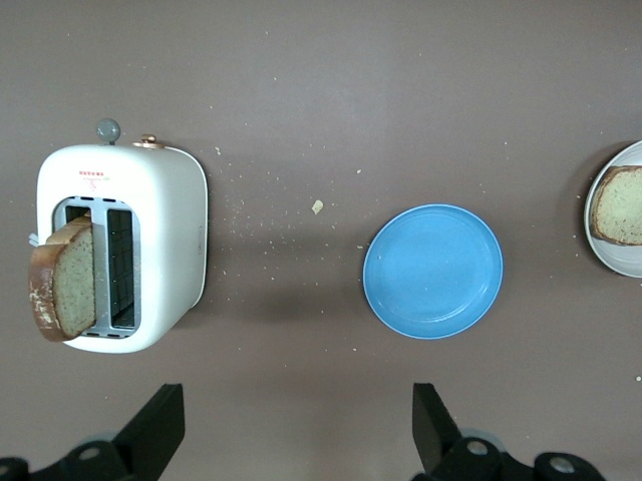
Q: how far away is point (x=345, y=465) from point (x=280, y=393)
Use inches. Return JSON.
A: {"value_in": 6.7}
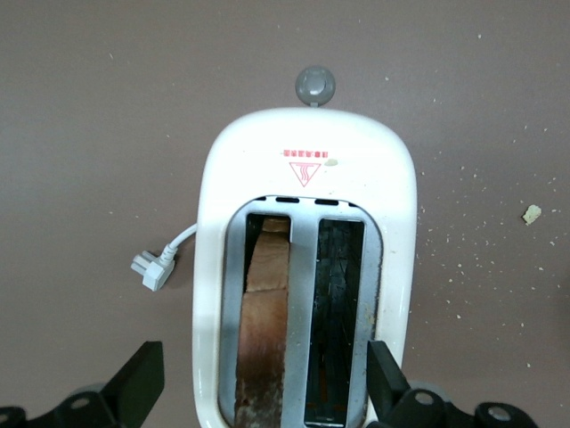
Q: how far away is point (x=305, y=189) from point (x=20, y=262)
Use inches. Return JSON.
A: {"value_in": 14.5}
